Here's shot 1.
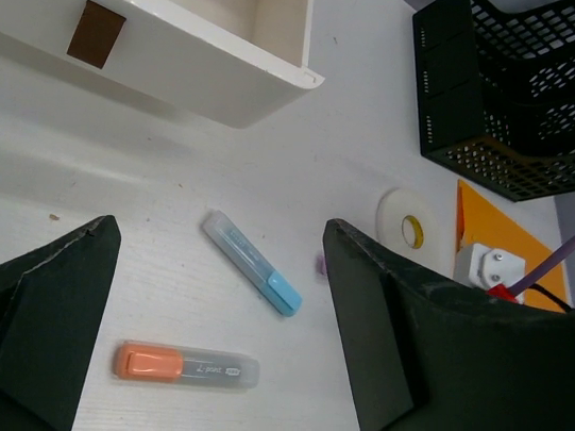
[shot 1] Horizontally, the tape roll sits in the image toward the right.
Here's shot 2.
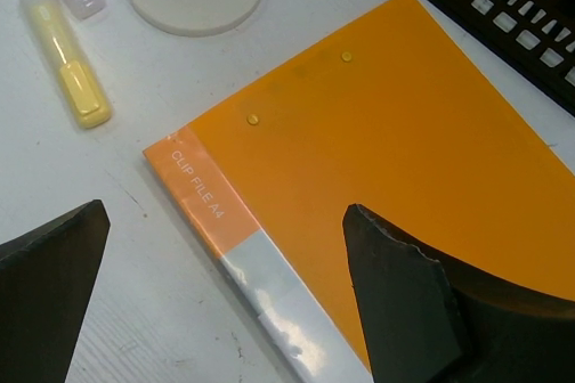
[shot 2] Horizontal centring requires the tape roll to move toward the right.
